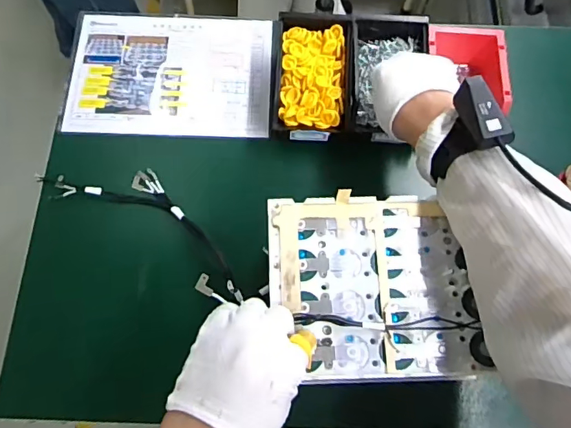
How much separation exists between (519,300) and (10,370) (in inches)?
22.00

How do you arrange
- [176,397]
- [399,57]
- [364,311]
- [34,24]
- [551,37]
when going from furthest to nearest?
[34,24], [551,37], [399,57], [364,311], [176,397]

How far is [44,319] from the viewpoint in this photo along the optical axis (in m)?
0.598

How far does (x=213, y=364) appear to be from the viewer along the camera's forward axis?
1.198 feet

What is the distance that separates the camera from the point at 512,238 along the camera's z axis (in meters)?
0.394

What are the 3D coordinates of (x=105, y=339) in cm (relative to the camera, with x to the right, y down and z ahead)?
(-22.3, 15.6, 59.8)

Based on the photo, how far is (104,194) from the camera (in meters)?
0.651

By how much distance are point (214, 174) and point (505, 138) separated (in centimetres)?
38.5

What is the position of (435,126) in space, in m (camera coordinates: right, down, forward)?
(0.148, -0.087, 0.483)

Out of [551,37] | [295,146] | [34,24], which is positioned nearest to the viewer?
[295,146]

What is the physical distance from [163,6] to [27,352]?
1508 millimetres

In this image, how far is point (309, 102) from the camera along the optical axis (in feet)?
2.190

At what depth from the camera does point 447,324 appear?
0.466m

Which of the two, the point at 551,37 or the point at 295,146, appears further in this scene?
the point at 551,37

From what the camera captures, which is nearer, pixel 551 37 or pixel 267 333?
pixel 267 333

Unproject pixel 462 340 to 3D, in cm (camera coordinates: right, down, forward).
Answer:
(16.7, 11.9, 46.1)

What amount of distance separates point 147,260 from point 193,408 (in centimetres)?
29.8

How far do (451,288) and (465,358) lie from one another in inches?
2.59

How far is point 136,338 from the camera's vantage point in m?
0.597

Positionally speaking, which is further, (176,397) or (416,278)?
(416,278)

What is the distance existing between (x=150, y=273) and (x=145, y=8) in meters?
1.498

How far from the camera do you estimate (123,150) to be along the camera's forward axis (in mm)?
674

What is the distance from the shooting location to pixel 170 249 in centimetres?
62.5
